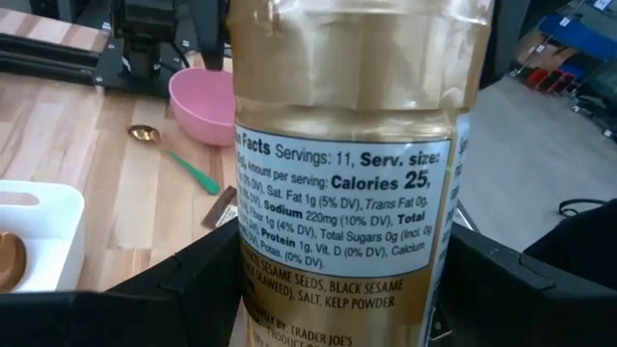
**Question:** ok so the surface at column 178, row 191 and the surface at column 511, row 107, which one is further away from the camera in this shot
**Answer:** The surface at column 511, row 107 is further.

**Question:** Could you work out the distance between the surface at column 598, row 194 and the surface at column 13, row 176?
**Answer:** I'd say 3.8 m.

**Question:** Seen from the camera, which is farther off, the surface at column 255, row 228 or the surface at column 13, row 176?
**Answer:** The surface at column 13, row 176, by depth.

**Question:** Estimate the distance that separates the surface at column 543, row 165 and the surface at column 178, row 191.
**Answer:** The distance is about 3.4 m.

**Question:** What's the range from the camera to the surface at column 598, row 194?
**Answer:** The camera is 2.8 m from the surface at column 598, row 194.

